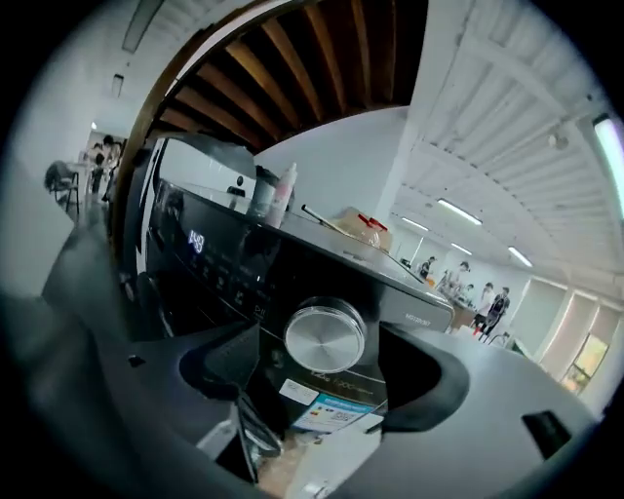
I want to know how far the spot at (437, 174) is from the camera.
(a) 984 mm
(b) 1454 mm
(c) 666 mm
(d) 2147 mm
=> (d)
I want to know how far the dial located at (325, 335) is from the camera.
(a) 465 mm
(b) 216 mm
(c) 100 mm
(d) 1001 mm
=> (c)
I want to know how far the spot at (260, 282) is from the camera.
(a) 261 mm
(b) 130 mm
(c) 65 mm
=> (b)
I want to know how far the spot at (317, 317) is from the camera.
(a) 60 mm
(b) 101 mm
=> (b)
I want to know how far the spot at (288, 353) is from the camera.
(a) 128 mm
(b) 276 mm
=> (a)
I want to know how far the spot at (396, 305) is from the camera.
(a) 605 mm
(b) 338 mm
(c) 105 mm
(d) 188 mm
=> (c)
